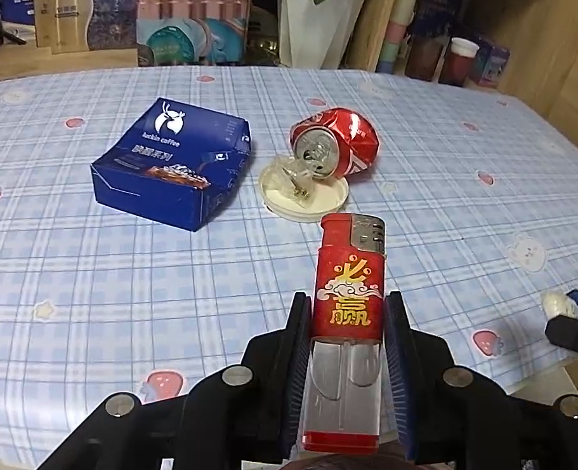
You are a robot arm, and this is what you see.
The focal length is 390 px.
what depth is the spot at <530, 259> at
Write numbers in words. Thirty-seven centimetres
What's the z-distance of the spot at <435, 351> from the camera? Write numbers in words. Nine centimetres
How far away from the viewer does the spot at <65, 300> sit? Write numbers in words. Twenty-seven centimetres
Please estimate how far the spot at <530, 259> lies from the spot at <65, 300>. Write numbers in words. Forty-six centimetres
